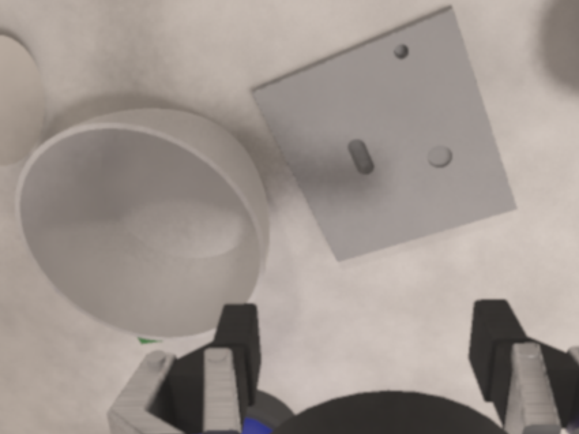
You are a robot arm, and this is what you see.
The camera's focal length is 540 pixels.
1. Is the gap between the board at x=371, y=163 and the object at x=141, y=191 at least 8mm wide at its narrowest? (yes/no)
yes
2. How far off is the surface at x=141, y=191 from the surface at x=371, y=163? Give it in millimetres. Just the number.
138
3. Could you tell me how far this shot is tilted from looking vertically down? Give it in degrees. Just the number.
33
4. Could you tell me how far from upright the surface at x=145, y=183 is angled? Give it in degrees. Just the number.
90
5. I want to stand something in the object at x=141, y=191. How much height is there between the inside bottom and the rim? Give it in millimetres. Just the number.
57
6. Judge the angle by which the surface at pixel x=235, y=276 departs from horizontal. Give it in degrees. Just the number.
74
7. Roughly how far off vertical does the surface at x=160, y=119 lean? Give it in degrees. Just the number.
10
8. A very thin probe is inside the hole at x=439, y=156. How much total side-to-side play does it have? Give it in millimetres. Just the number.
13
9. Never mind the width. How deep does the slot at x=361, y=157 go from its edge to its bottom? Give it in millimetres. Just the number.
10
